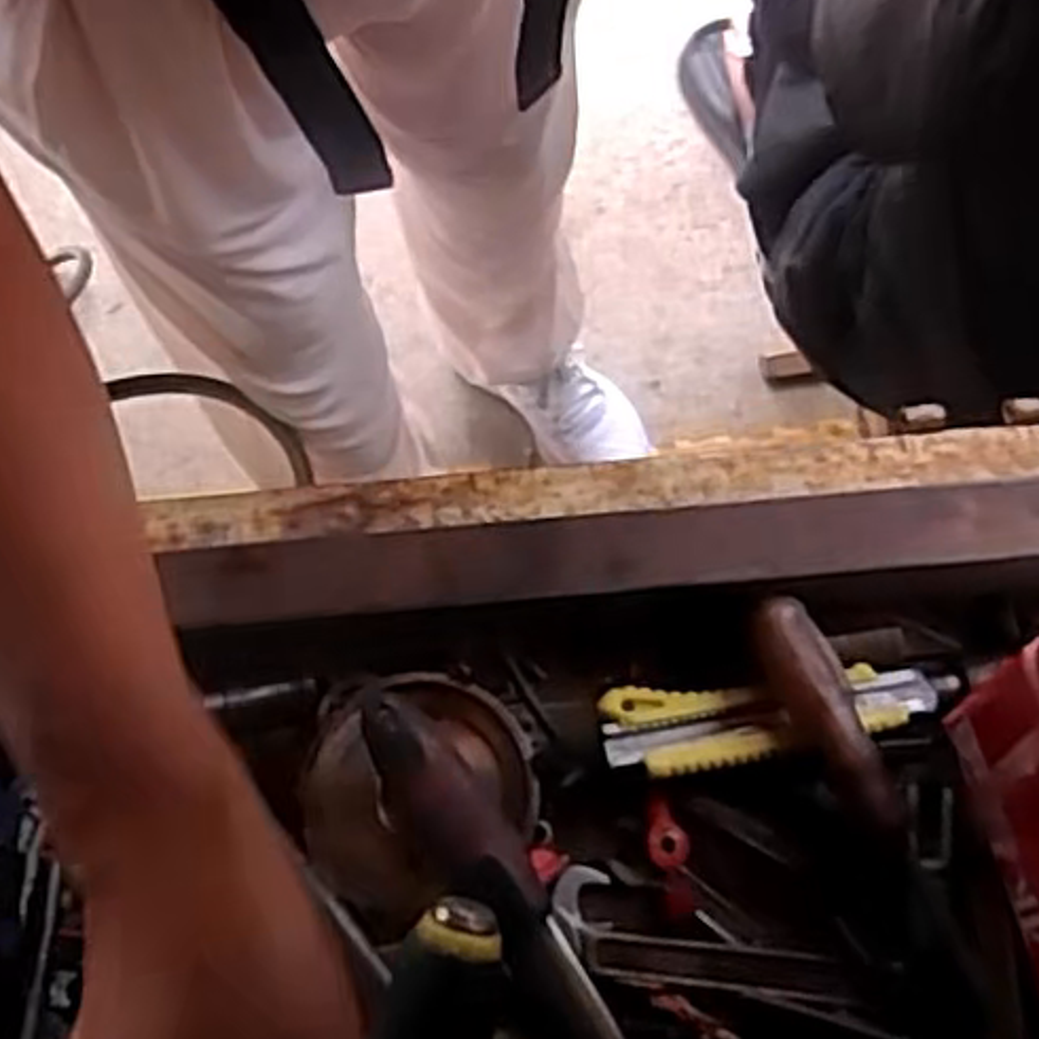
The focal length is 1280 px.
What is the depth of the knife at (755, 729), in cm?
53.8
